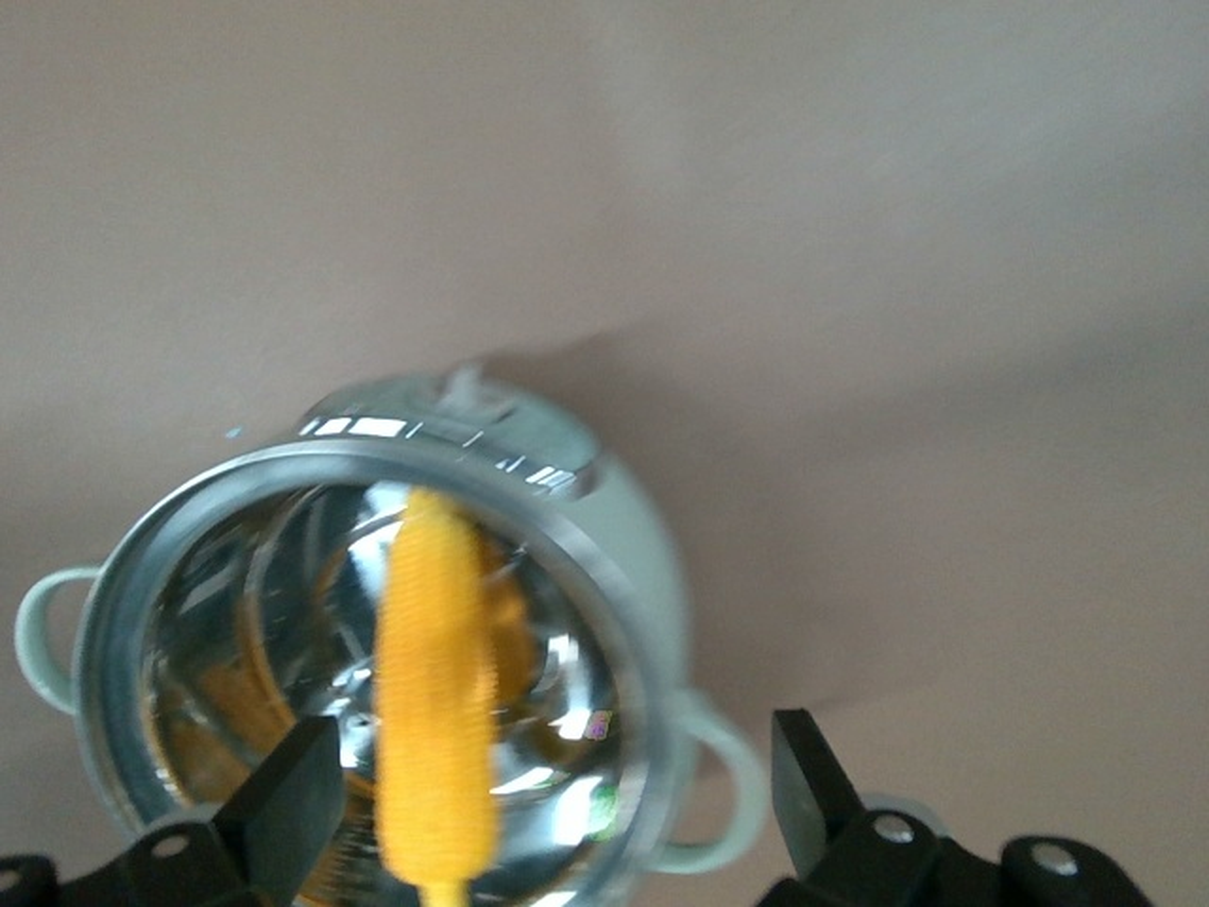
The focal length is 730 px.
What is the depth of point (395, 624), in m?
0.302
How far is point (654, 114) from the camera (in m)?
0.346
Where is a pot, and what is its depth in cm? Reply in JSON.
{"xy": [607, 567], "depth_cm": 25.3}
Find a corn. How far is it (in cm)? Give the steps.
Pixel: (435, 698)
Endpoints: (376, 698), (495, 698)
Size in pixels = 495 - 376 = 119 px
True size ~ 4.9 cm
Depth = focal length * true size / size in pixels = 730 * 4.9 / 119 = 30.1 cm
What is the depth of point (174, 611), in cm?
29.7
